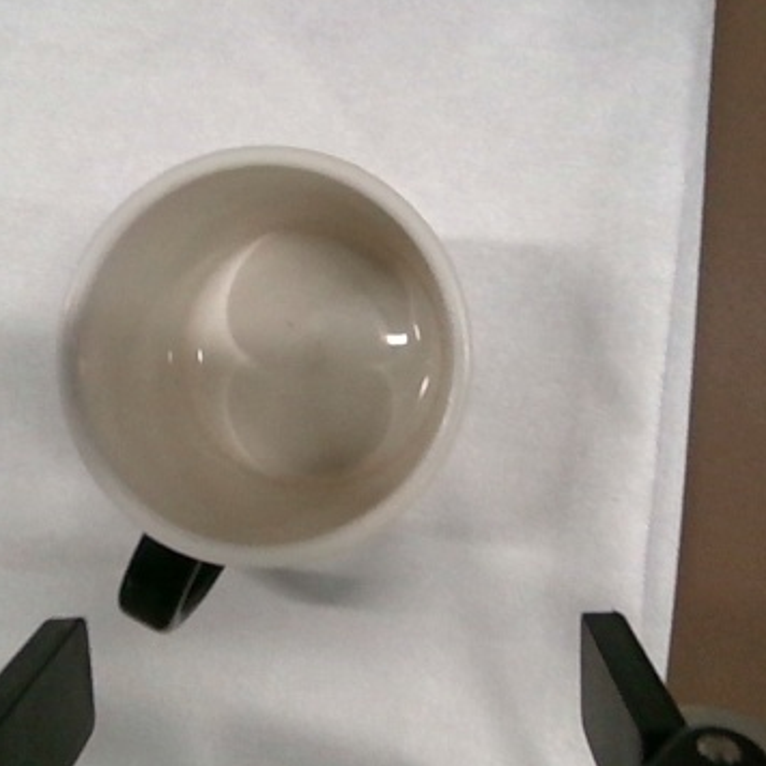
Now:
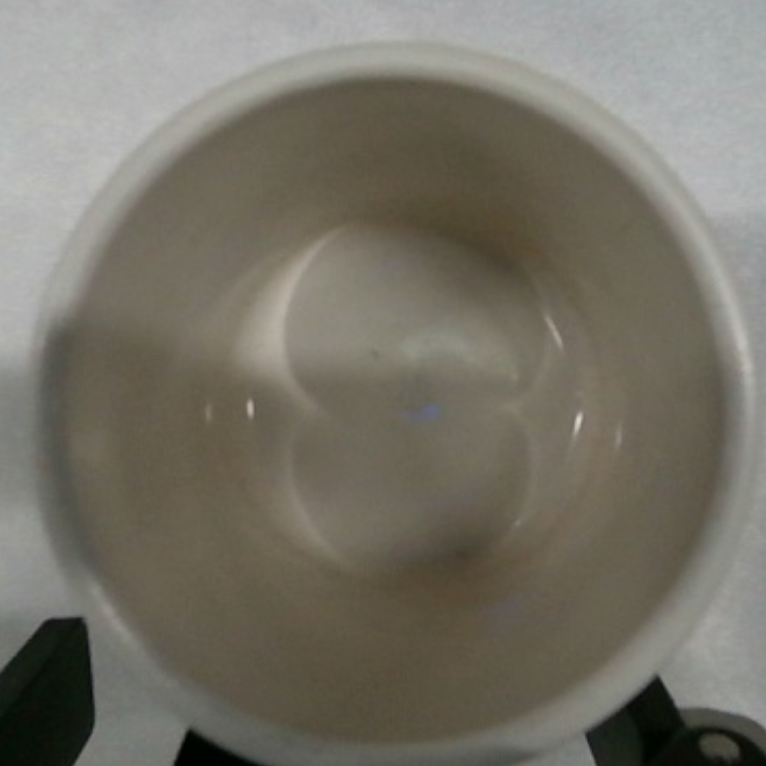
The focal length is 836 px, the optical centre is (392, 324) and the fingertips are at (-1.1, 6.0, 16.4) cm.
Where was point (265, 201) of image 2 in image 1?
[214, 214]
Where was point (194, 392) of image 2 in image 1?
[161, 343]
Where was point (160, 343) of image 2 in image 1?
[137, 306]
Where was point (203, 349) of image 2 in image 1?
[167, 312]
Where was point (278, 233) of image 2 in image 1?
[225, 235]
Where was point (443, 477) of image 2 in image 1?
[331, 413]
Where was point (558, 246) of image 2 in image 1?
[413, 257]
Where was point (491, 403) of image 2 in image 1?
[367, 363]
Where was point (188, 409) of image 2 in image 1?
[156, 355]
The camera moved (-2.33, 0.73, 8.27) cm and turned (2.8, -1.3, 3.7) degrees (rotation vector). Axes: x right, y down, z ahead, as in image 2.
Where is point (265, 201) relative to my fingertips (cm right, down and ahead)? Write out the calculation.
In image 1: (214, 214)
Lens distortion: small
Corrected for the turn = (214, 214) rotated by (-2.8, 1.3, -3.7) degrees = (229, 267)
Parallax in y = 267 - 201 = 66 px
Pixels from centre = 267 - 324 = -57 px
Depth = (focal length * move down - pixels from centre * move ahead) / parallax = (836 * 0.73 - (-57) * 8.27) / 66 = (610.28 - (-471.39)) / 66 = 1081.67 / 66 = 16.4 cm
Right of the camera = (x - centre x) * depth / focal length = (265 - 392) * 16.4 / 836 = -2.5 cm
Down from the camera = (y - centre y) * depth / focal length = (201 - 324) * 16.4 / 836 = -2.4 cm
Offset = (right, down, depth) - fingertips = (-2.5, -2.4, 16.4) - (-1.1, 6.0, 16.4) = (-1.4, -8.4, 0.0) cm
Between the fingers? no
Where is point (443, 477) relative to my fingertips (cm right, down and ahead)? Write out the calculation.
In image 1: (331, 413)
Lens distortion: small
Corrected for the turn = (331, 413) rotated by (-2.8, 1.3, -3.7) degrees = (357, 458)
Parallax in x = 357 - 443 = -86 px
Pixels from centre = 357 - 392 = -35 px
Depth = (focal length * move right - pixels from centre * move ahead) / parallax = (836 * (-2.33) - (-35) * 8.27) / (-86) = (-1947.88 - (-289.45)) / (-86) = -1658.43 / (-86) = 19.3 cm
Right of the camera = (x - centre x) * depth / focal length = (443 - 392) * 19.3 / 836 = 1.2 cm
Down from the camera = (y - centre y) * depth / focal length = (477 - 324) * 19.3 / 836 = 3.5 cm
Offset = (right, down, depth) - fingertips = (1.2, 3.5, 19.3) - (-1.1, 6.0, 16.4) = (2.3, -2.5, 2.9) cm
Between the fingers? no
